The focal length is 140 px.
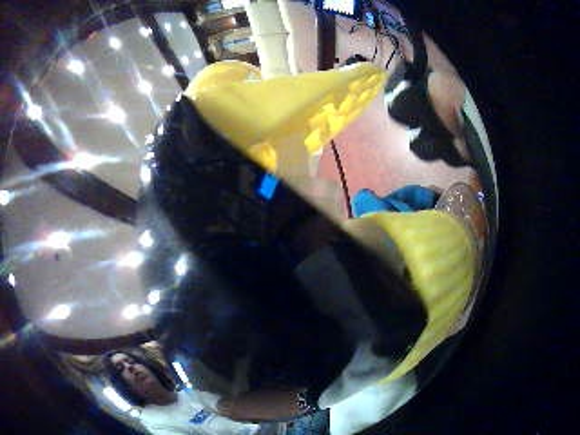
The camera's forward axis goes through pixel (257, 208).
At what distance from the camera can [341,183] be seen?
1.443ft
